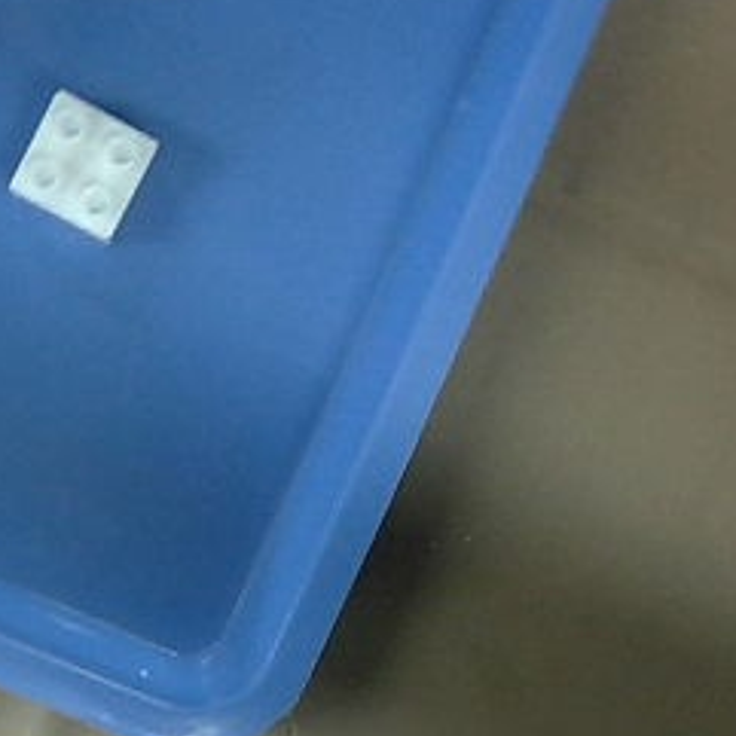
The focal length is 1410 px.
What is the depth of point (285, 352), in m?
0.438
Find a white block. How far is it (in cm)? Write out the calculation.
Location: (80, 169)
Edge pixels: (31, 138), (134, 192)
Apparent size = √((134 - 31)² + (192 - 138)²) = 116 px
Actual size ≈ 3.4 cm
Depth = focal length · actual size / apparent size = 1410 · 3.4 / 116 = 41.3 cm
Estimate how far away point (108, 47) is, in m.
0.423
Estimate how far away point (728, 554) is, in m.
0.461
